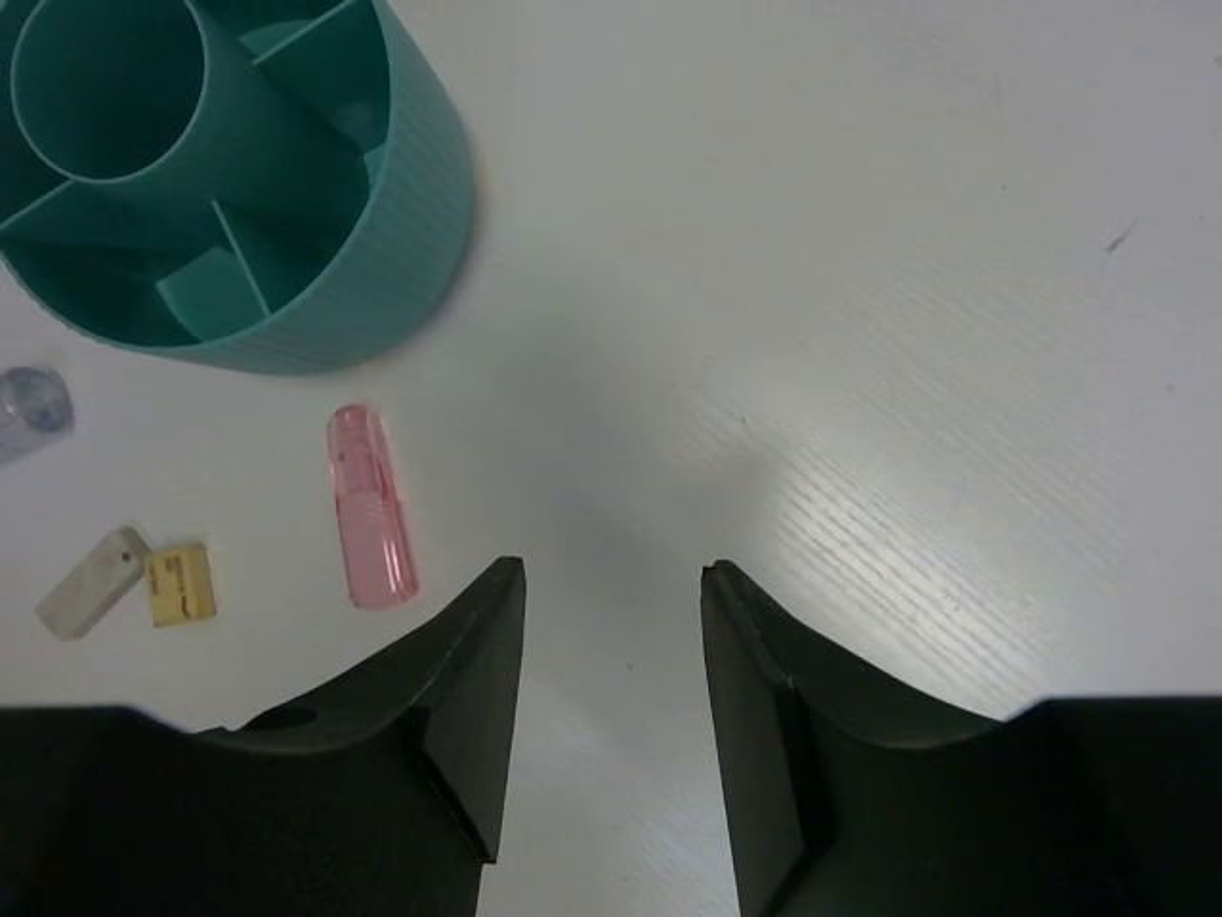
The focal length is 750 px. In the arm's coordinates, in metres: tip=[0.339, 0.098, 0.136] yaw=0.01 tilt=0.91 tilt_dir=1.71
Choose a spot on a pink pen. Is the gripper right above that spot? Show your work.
Pink pen: pixel (379, 568)
Spot straight below the gripper: (677, 537)
Error right in the picture ≈ -0.120 m
Error up in the picture ≈ -0.013 m
Picture right, in the arm's axes = (cos(yaw), sin(yaw)) = (cos(0.01), sin(0.01)) = (1.000, 0.010)
Picture up, in the arm's axes = (-sin(yaw), cos(yaw)) = (-0.010, 1.000)
Move = error right * picture right + error up * picture up = -0.120 * (1.000, 0.010) + (-0.013) * (-0.010, 1.000) = (-0.120, -0.014) m
Goal = tip + move = (0.339, 0.098) + (-0.120, -0.014) = (0.219, 0.084) m
Length of the move = sqrt((-0.120)^2 + (-0.014)^2) = 0.121 m
Lined up (within 0.02 m)? 0.121 >= 0.02, so no
